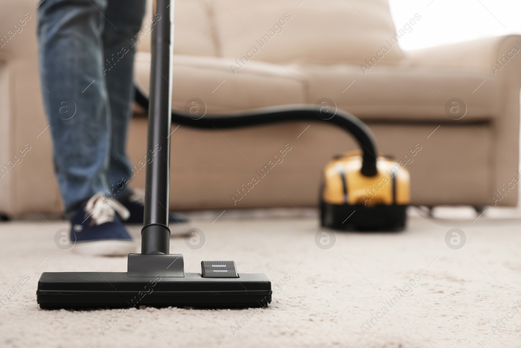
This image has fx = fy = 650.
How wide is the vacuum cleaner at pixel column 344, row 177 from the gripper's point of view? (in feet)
0.9 feet
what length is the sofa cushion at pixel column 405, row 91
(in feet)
2.2 feet
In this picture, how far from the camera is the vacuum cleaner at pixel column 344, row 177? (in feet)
5.3 feet
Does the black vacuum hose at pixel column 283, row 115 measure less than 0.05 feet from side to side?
nope
